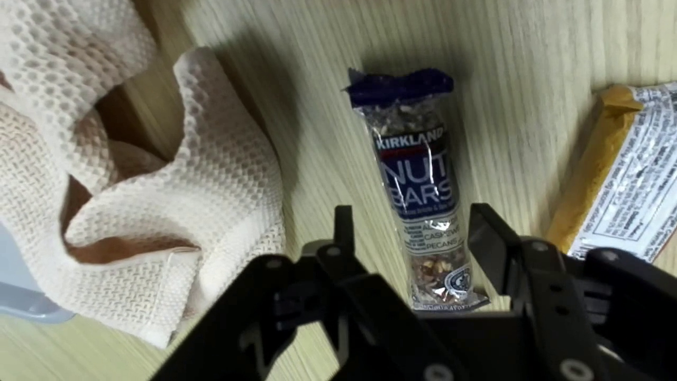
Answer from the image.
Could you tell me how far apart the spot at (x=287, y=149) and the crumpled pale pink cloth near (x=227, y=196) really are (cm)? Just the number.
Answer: 4.1
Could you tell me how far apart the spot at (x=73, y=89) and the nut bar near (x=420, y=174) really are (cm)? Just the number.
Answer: 14.9
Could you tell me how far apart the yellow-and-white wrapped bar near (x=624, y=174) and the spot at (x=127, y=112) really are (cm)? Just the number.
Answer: 24.3
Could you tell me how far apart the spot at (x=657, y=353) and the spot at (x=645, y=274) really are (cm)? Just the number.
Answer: 2.0
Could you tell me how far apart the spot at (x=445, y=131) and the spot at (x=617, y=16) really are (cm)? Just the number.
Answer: 7.5
